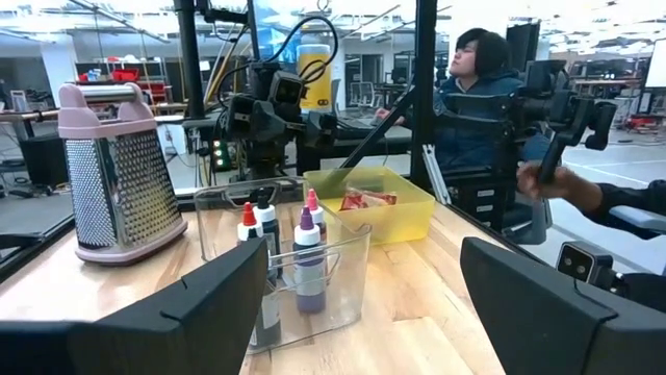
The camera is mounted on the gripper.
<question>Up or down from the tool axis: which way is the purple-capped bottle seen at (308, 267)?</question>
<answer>down</answer>
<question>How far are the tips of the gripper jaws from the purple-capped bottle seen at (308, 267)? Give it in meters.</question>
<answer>0.211 m</answer>
